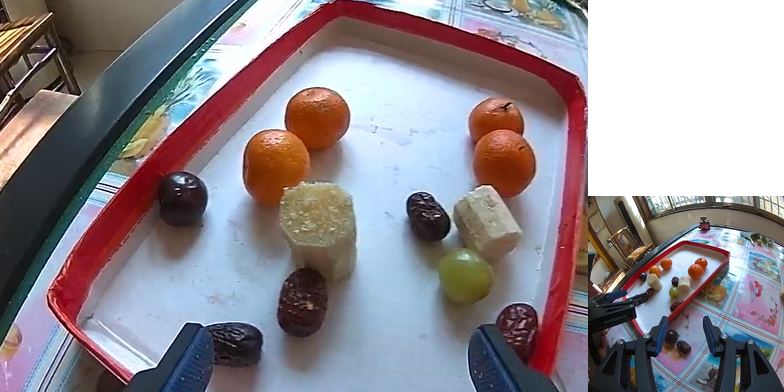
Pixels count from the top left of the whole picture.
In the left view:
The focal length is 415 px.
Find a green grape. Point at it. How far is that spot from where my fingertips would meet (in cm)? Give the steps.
Where the fingertips would meet: at (340, 327), depth ≈ 13.1 cm
Green grape: at (465, 276), depth ≈ 16.3 cm
Forward = object depth - fingertip depth = 16.3 - 13.1 = 3.2 cm
Right of the fingertips ≈ 5.1 cm
Down from the fingertips ≈ -1.1 cm
Straight-line distance = sqrt(forward^2 + right^2 + down^2) = sqrt(3.2^2 + 5.1^2 + (-1.1)^2) = 6.1 cm
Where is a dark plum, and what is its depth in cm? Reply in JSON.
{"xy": [182, 198], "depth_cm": 18.0}
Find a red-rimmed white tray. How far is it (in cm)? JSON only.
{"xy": [571, 194], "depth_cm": 19.2}
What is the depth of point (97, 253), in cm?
16.6
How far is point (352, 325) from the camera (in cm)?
16.9
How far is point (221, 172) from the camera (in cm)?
21.5
